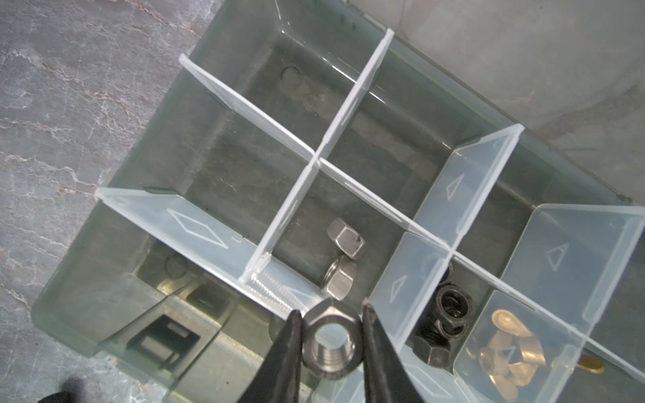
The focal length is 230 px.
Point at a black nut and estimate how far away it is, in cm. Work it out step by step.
Position in the image: (431, 347)
Opposite edges: (428, 364), (433, 332)
Size in the image = √((433 − 428)² + (364 − 332)²) = 32 px
True size ≈ 1.9 cm
Distance from the camera = focal length × true size ÷ size in the image = 230 × 1.9 ÷ 32 = 13.7 cm
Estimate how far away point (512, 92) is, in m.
0.164
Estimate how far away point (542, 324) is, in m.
0.120
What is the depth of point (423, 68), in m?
0.117
